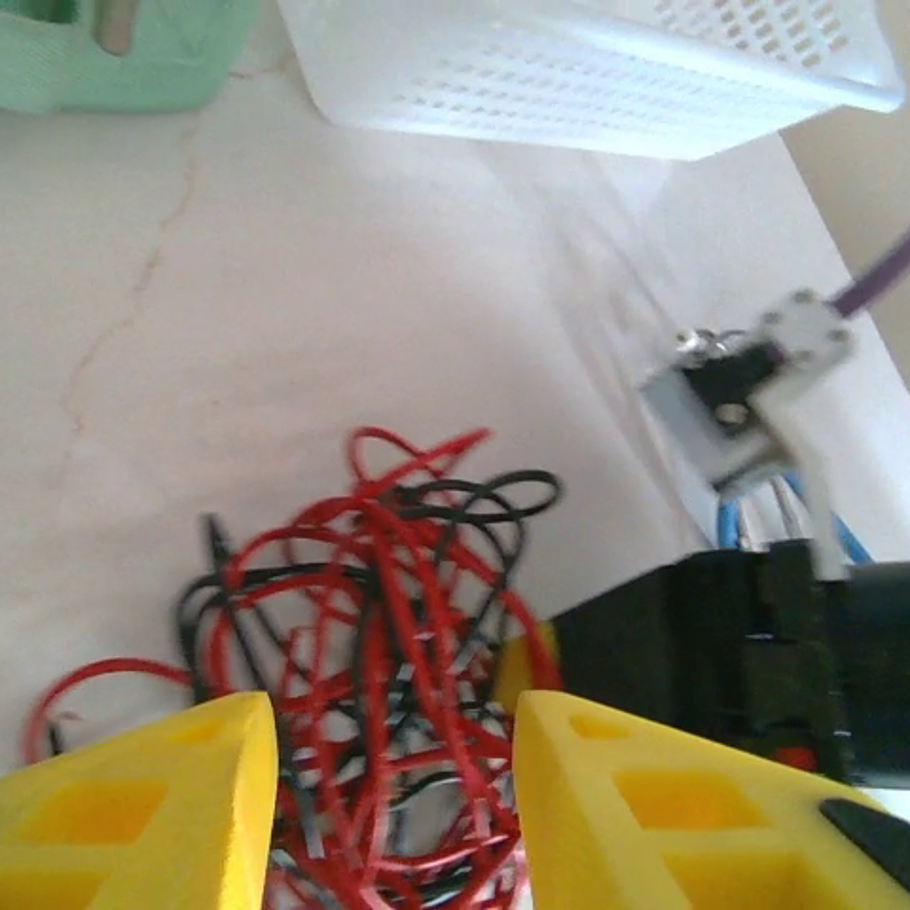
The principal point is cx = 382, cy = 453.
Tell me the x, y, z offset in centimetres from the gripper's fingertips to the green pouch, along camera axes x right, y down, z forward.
(-9.5, -13.8, 9.7)
